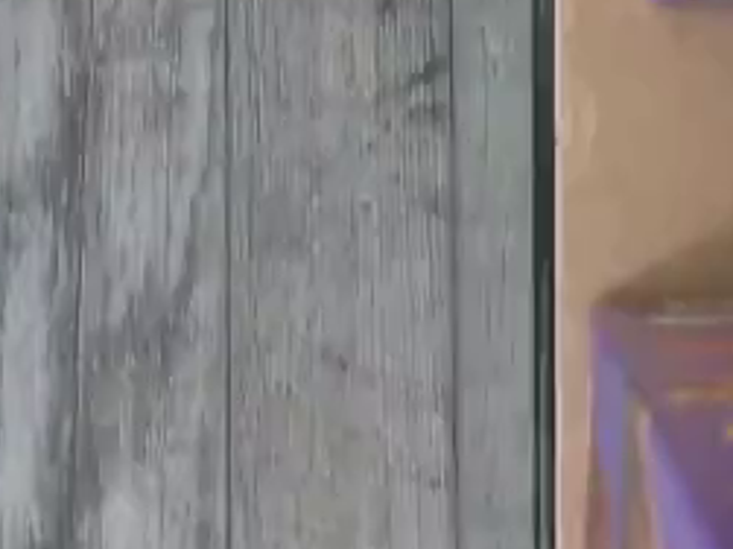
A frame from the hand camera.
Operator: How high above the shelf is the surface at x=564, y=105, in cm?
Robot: Approx. 0.0 cm.
